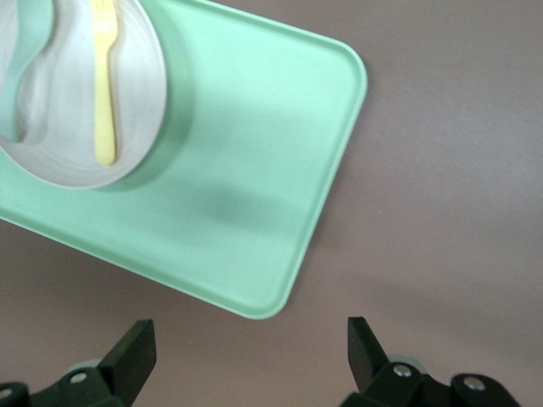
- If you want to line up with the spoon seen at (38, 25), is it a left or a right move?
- Left.
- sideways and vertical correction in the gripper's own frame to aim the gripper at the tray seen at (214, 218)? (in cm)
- Left: 4.5 centimetres, up: 2.8 centimetres.
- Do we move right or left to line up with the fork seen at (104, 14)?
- Left.
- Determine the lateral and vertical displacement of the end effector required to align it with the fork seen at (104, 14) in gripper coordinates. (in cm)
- Left: 13.3 centimetres, up: 20.9 centimetres.
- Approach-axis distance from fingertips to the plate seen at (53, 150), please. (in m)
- ~0.176 metres.
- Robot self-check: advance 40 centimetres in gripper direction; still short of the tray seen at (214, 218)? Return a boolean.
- False
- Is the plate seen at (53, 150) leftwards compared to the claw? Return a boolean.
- True
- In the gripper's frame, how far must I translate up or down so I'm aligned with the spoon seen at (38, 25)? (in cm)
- Up: 20.2 centimetres.
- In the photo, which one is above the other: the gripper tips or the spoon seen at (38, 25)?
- The spoon seen at (38, 25).
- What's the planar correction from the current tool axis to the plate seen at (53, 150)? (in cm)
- Left: 20.7 centimetres, up: 9.5 centimetres.
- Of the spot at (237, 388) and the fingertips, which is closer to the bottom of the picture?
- The spot at (237, 388).
